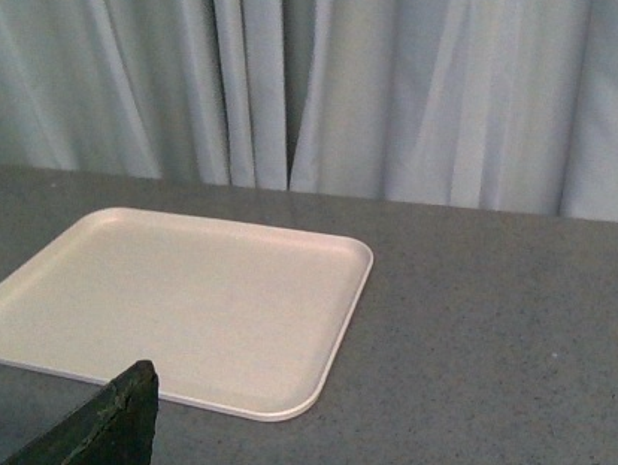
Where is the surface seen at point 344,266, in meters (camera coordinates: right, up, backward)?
(0.033, -0.032, -0.553)

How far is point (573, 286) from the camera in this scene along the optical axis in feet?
1.659

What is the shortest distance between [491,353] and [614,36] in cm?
28.9

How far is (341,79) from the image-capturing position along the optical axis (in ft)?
1.966

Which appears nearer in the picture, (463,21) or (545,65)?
(463,21)

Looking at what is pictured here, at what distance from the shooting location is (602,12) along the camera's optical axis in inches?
19.23

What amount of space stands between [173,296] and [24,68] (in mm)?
356

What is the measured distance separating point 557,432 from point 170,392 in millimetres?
264

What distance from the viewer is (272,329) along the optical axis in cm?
48.0

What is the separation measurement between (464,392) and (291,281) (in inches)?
7.54

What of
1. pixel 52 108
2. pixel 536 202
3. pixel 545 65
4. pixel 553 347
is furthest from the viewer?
pixel 52 108

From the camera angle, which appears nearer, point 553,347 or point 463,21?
point 553,347

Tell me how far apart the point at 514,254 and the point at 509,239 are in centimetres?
2.9

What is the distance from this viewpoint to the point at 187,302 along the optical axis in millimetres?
520

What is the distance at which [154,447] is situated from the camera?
0.386 metres

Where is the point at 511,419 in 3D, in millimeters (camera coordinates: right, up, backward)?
(135, -125, -385)

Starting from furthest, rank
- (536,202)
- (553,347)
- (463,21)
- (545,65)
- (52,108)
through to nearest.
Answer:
(52,108), (536,202), (545,65), (463,21), (553,347)

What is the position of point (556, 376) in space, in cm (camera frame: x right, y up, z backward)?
(17.9, -10.4, -41.5)

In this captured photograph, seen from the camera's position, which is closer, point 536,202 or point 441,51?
point 441,51

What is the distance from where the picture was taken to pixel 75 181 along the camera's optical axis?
2.470ft

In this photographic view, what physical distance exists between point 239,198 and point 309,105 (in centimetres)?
14.3

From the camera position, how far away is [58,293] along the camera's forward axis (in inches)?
21.35

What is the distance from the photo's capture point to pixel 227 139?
2.264 ft
